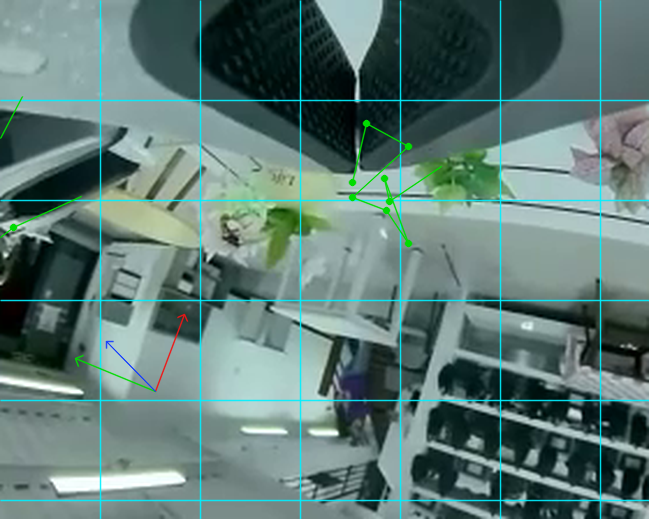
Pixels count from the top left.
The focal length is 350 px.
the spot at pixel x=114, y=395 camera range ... 433cm.
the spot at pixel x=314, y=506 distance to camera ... 326cm.
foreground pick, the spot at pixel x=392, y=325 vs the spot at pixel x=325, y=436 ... The spot at pixel x=392, y=325.
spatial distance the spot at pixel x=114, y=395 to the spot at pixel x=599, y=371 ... 548cm.
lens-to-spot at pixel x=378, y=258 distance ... 310cm.
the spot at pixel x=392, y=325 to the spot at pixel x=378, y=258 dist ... 82cm.
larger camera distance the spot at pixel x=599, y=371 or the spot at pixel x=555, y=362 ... The spot at pixel x=555, y=362.
